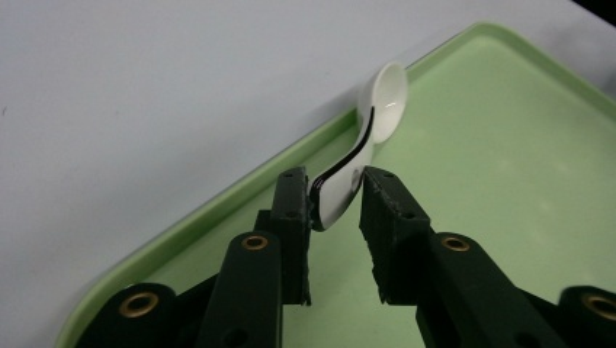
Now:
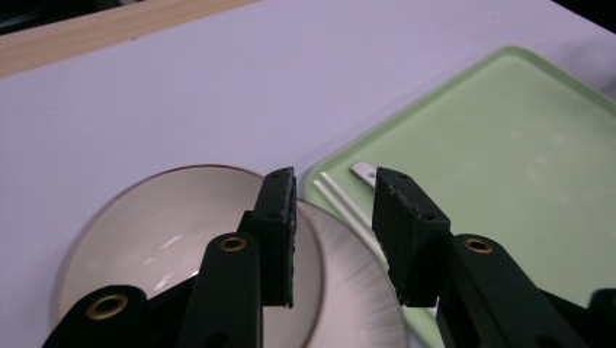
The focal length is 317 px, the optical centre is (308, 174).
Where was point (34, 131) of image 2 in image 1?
out of view
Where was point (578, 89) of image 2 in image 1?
[577, 88]
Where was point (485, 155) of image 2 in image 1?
[462, 203]
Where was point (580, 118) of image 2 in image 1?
[584, 131]
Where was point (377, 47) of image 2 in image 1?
[292, 12]
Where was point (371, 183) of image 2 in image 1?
hidden
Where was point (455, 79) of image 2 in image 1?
[412, 67]
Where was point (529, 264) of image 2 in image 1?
out of view
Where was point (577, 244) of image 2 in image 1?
out of view
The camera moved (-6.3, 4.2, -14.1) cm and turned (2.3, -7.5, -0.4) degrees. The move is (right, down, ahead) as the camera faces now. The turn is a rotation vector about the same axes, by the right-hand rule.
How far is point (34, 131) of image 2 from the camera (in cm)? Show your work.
Same point in image 1: out of view, so can't triangulate
Depth: about 25.9 cm
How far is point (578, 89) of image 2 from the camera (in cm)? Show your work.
Same point in image 1: (577, 88)
Lens distortion: small
With the camera's turn undone = (577, 88) rotated by (-2.3, 7.5, 0.4) degrees = (655, 93)
Disparity in x = 655 - 578 = 77 px
Pixels from centre = 655 - 308 = 347 px
Depth = (focal length * move right - pixels from centre * move ahead) / disparity = (317 * (-6.3) - 347 * (-14.1)) / 77 = (-1997.1 - (-4892.7)) / 77 = 2895.6 / 77 = 37.6 cm
